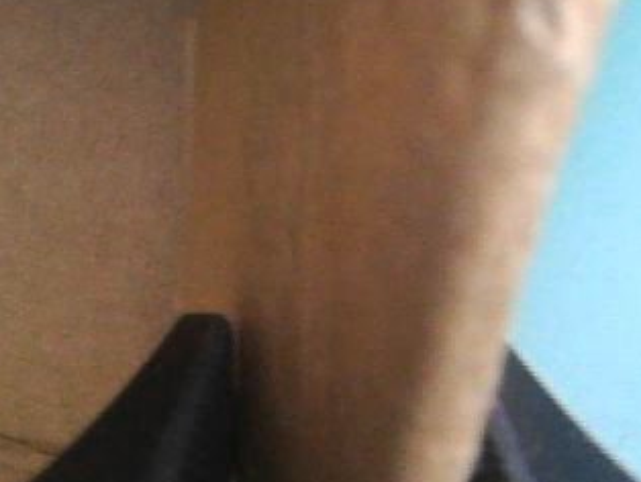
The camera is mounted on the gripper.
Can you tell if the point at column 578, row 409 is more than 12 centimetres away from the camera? yep
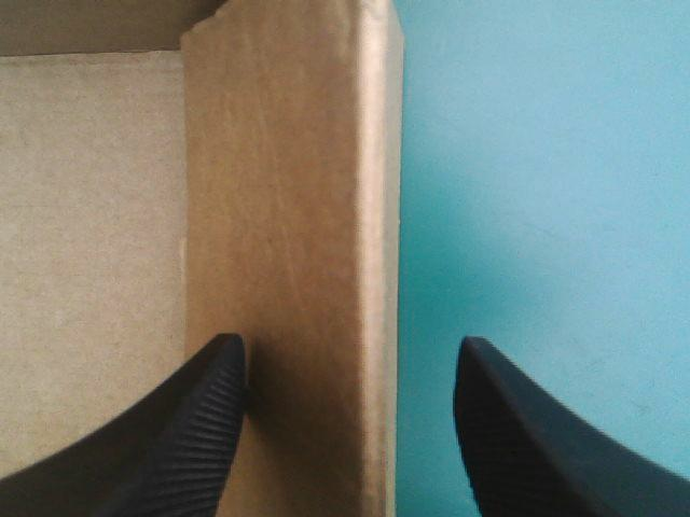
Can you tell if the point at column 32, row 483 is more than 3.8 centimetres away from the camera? yep
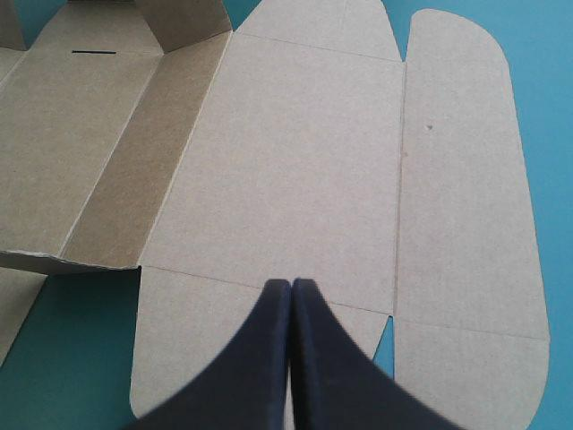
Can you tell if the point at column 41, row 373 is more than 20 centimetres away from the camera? yep
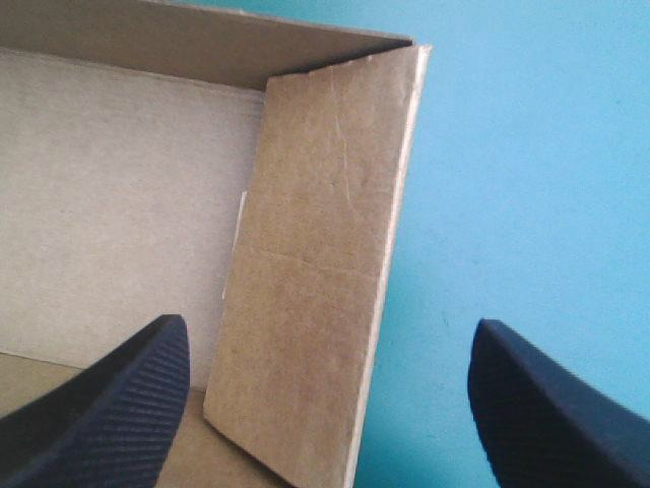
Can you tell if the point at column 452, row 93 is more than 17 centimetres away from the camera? yep
